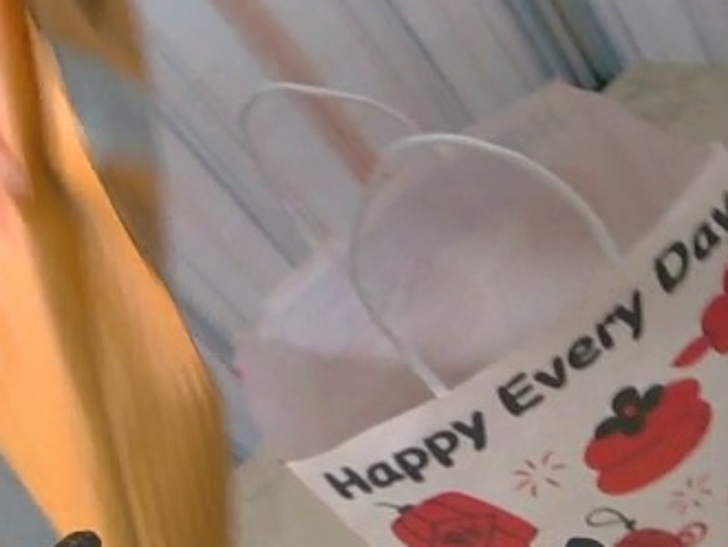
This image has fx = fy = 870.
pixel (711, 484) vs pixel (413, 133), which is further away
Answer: pixel (413, 133)
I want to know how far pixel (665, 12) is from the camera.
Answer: approximately 80.7 cm
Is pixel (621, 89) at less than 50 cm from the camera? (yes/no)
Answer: no
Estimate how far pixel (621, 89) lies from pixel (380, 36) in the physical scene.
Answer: approximately 24.7 cm
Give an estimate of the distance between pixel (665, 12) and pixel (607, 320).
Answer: approximately 59.0 cm
